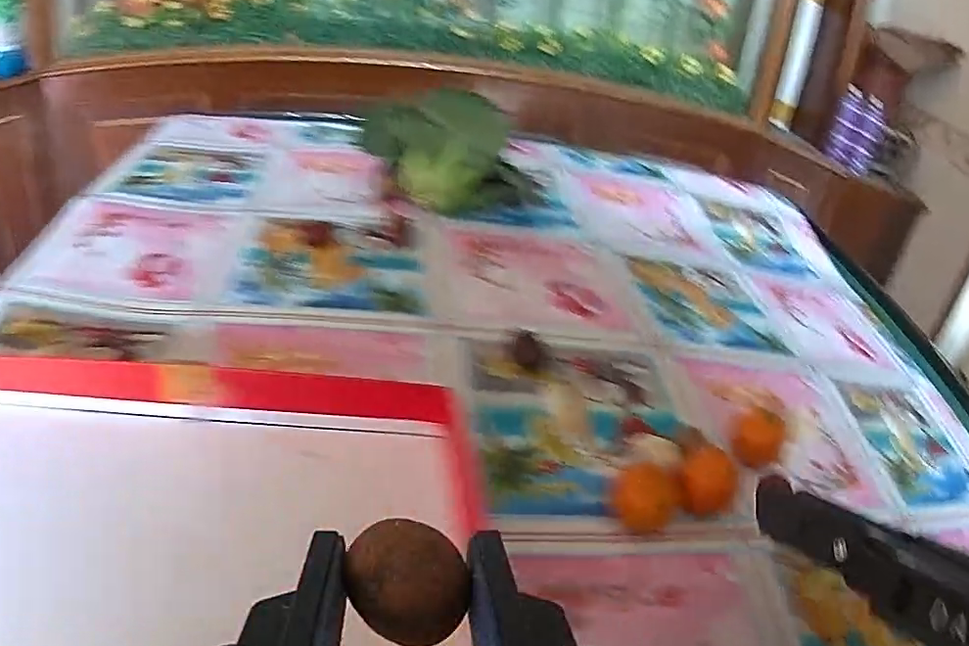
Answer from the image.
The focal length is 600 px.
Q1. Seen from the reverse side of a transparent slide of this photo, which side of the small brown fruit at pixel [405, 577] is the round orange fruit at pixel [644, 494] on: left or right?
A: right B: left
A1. B: left

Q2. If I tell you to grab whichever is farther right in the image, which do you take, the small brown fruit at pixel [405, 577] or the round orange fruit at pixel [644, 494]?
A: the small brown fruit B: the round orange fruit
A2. B: the round orange fruit

